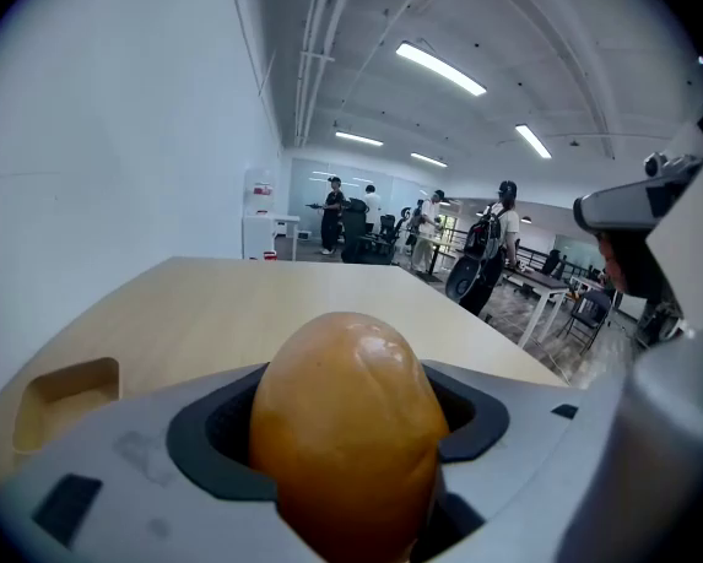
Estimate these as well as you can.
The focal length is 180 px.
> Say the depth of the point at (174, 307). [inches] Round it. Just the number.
12
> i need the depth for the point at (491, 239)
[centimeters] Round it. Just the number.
130
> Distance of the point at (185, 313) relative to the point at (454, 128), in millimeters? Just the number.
5558
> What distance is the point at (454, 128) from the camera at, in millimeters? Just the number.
3335
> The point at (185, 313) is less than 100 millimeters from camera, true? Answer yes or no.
No
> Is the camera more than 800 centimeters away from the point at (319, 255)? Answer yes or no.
No
